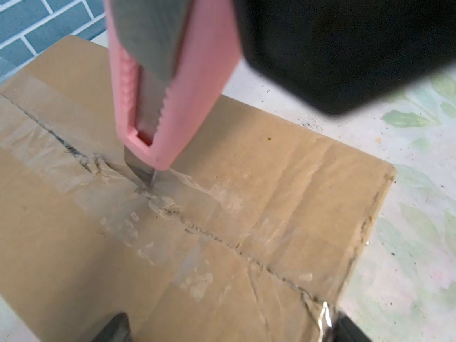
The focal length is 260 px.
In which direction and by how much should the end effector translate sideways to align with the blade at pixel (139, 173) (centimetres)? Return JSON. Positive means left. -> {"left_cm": 4.0}
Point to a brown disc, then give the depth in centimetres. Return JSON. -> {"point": null, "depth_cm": null}
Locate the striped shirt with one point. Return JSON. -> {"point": null}
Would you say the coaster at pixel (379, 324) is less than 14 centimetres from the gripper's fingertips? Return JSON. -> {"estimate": null}
